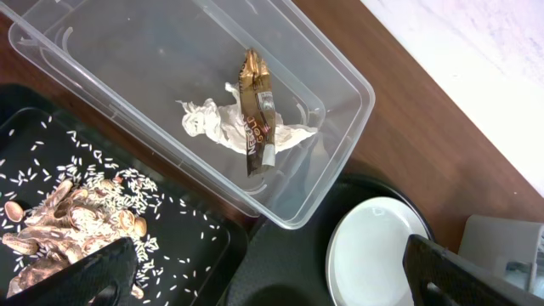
From this vantage point, how far off is point (502, 150)? About 56.4 cm
In this picture, how far from the camera is point (439, 239)? About 46.6 cm
am i right that point (424, 251) is further from camera than point (418, 53)
True or false? False
